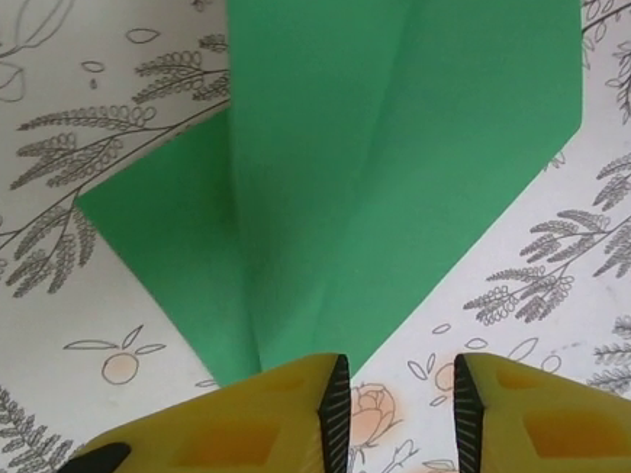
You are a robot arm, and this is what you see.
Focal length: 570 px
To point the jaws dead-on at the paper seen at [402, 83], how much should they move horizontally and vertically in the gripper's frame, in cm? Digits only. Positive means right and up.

[0.1, 2.8]

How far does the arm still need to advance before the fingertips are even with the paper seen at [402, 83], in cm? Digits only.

7.4

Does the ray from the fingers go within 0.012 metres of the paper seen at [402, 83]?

No.

